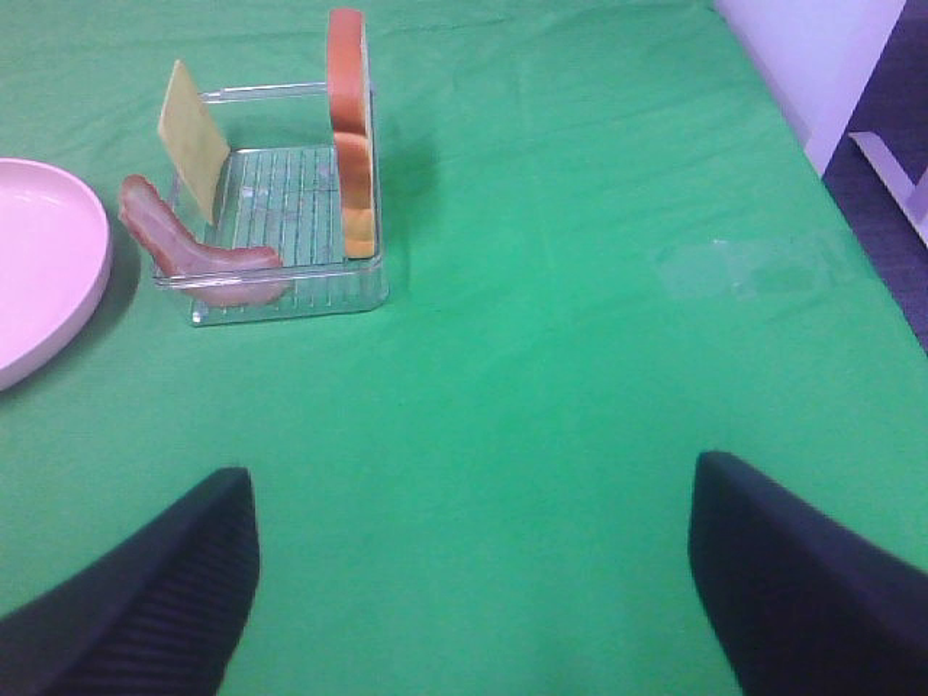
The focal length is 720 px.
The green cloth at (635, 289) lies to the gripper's right.
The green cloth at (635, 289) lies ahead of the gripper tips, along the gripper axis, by 13.4 in.
